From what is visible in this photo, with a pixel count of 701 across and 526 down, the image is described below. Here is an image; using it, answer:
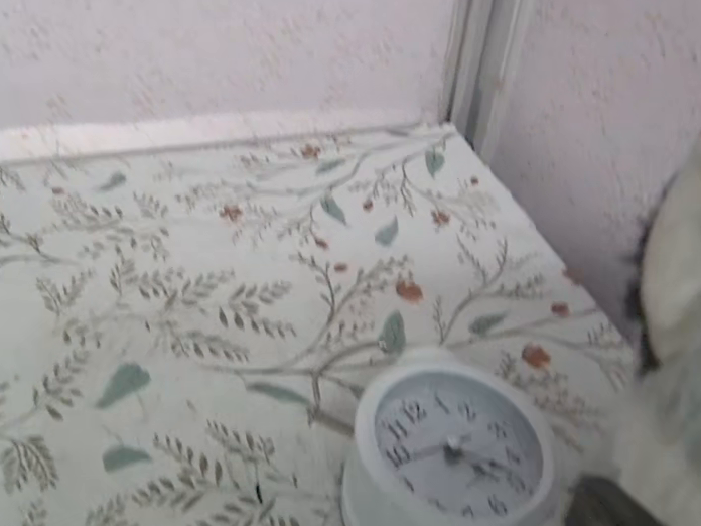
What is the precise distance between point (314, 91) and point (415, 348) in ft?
0.875

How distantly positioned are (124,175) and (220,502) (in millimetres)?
254

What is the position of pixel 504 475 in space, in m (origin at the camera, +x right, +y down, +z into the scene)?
(0.059, 0.077, 0.308)

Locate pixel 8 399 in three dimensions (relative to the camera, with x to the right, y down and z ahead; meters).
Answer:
(-0.180, 0.066, 0.346)

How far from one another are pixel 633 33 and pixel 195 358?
31.0 centimetres

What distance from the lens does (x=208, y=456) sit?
344 millimetres

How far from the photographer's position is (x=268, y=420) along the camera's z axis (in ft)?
1.191

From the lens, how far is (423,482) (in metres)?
0.304

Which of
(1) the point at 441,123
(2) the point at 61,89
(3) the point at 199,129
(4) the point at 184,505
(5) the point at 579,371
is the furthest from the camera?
(1) the point at 441,123

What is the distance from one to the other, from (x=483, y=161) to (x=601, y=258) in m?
0.136

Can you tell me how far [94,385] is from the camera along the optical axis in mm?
360

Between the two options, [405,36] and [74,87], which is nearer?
[74,87]

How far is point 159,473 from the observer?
0.334 m

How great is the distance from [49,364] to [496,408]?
0.756 feet

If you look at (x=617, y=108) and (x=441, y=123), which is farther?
(x=441, y=123)

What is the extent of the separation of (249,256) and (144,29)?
20.0cm

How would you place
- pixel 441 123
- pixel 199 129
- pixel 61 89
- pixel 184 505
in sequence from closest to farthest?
1. pixel 184 505
2. pixel 61 89
3. pixel 199 129
4. pixel 441 123

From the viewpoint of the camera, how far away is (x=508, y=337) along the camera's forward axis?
0.428 m

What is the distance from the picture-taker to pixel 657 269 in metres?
0.166

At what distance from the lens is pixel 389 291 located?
0.443 metres

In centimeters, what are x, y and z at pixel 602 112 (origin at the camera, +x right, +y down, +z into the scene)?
(15.4, -9.1, 44.6)

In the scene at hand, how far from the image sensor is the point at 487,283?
0.458 metres
